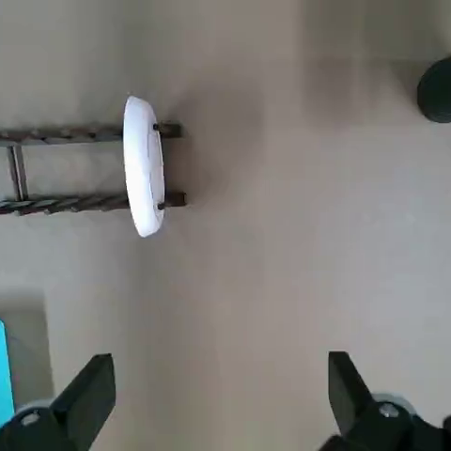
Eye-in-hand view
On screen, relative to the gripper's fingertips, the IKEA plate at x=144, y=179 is higher.
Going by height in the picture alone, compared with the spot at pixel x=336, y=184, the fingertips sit lower.
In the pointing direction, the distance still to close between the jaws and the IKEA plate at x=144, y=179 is 27.1cm.
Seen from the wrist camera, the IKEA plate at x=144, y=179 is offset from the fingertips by 10.7cm to the left.
